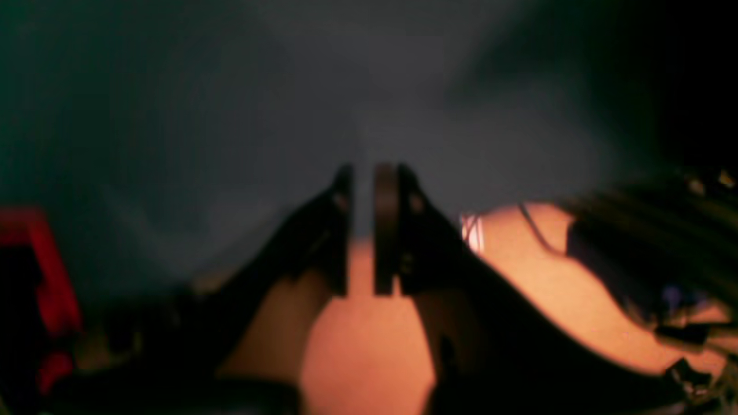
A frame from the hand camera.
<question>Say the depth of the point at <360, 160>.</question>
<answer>0.137 metres.</answer>
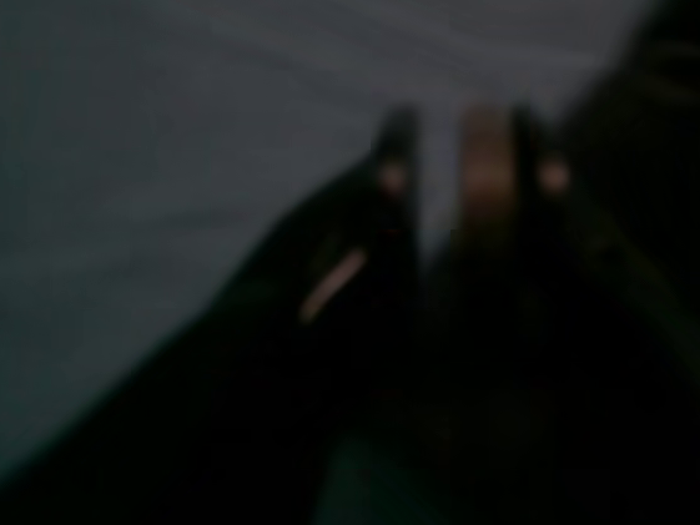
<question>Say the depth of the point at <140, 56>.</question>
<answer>0.150 metres.</answer>
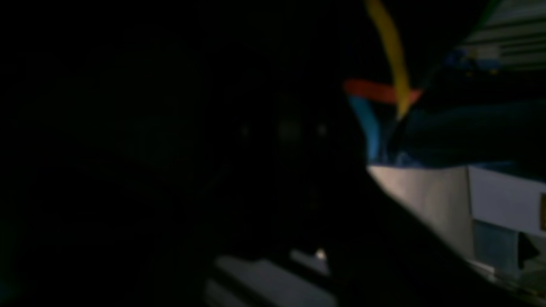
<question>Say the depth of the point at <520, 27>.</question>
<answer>0.691 metres.</answer>
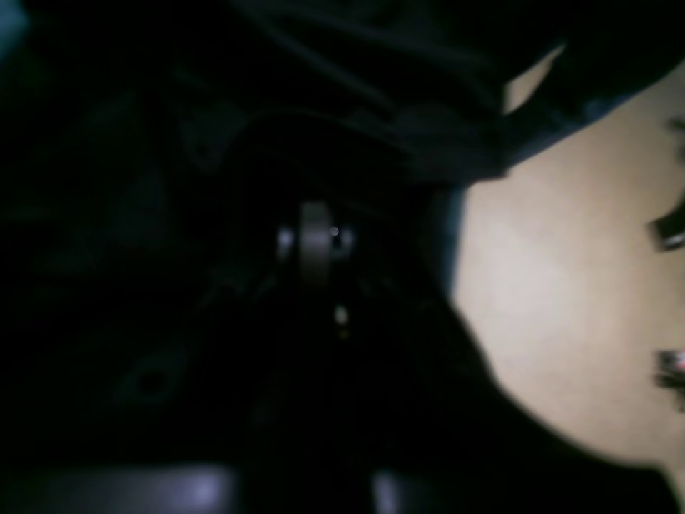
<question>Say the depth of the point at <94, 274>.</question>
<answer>0.122 metres.</answer>
